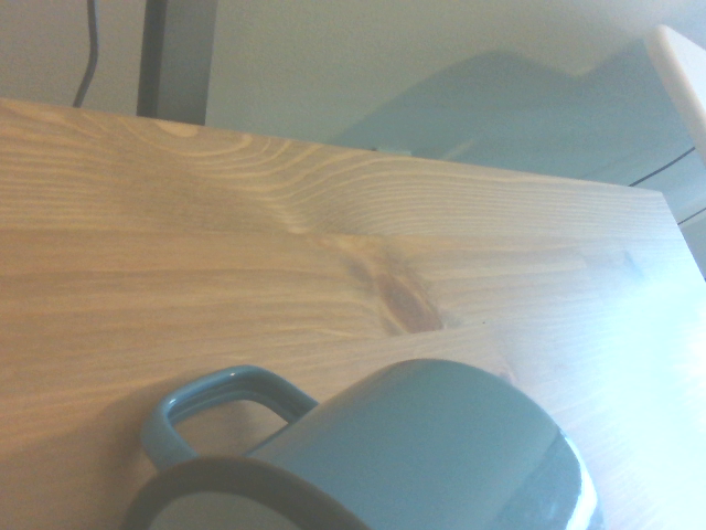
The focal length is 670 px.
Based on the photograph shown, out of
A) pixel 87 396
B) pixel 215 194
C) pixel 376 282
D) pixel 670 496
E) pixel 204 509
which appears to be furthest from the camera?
pixel 670 496

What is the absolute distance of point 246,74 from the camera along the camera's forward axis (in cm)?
67.2

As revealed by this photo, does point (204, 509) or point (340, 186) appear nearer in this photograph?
point (204, 509)

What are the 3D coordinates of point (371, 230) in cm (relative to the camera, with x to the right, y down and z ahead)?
(0.9, -1.8, 27.4)

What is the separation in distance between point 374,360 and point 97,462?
10.6 centimetres

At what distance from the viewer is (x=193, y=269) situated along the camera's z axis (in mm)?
208

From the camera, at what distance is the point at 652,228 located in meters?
0.482

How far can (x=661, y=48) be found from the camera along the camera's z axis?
2.402 ft

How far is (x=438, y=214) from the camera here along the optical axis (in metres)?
0.310

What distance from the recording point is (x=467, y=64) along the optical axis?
0.775 m

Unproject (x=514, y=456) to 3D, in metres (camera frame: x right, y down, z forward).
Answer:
(0.035, 0.039, 0.144)

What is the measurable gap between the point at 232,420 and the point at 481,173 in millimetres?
212

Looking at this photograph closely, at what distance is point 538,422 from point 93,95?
21.78 inches

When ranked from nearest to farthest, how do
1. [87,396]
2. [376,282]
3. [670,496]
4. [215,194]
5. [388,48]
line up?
[87,396] < [215,194] < [376,282] < [670,496] < [388,48]

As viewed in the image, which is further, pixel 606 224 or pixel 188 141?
pixel 606 224

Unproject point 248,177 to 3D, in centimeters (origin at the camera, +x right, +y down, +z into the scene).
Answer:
(-3.6, -3.4, 24.0)

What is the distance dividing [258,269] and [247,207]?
0.96 inches

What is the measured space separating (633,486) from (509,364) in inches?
3.57

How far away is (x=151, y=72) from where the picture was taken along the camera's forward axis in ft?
0.956

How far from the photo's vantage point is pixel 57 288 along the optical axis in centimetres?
17.7

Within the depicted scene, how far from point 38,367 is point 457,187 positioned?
222mm

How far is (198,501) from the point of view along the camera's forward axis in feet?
0.405

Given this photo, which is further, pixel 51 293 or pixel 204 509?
pixel 51 293
